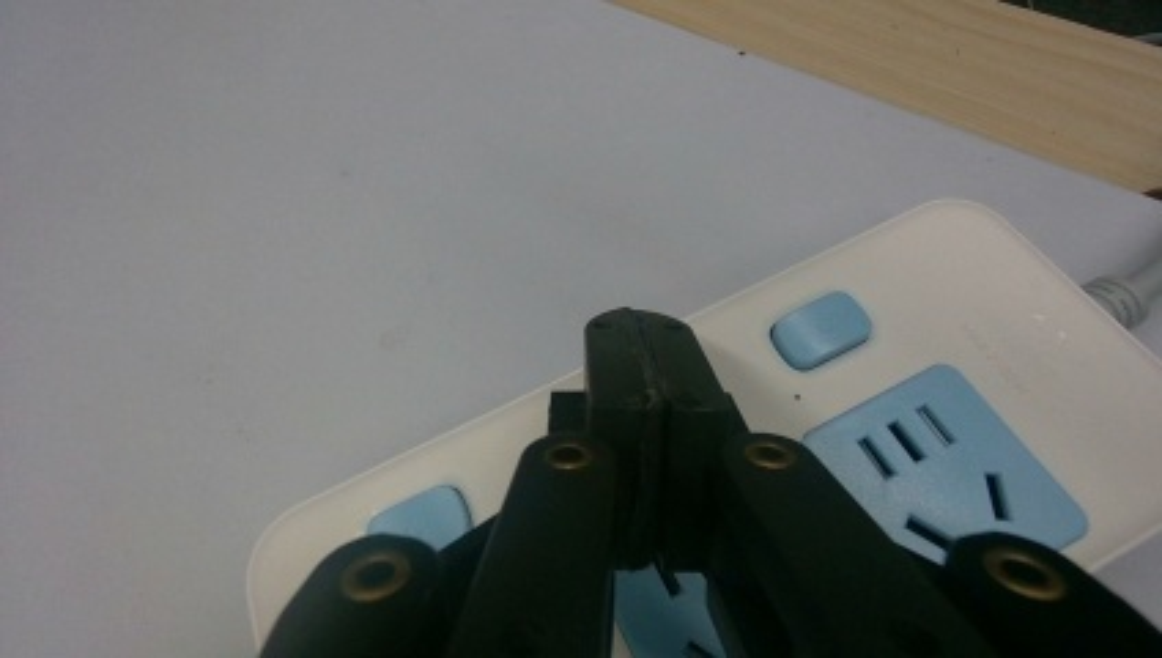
Q1. Roughly where is the blue socket relative to the camera, in centimetres? Use x right, y up, z backward for the axes and give x, y, z.
A1. (6.3, -2.5, -10.1)

Q2. Estimate the camera-relative 3D coordinates of the blue button. Units: centimetres. Axes: x right, y up, z backward.
A2. (4.6, 0.0, -11.4)

Q3. quick one: x, y, z of the power strip from the camera in centimetres? axes x right, y up, z backward.
A3. (7.4, 0.5, -11.6)

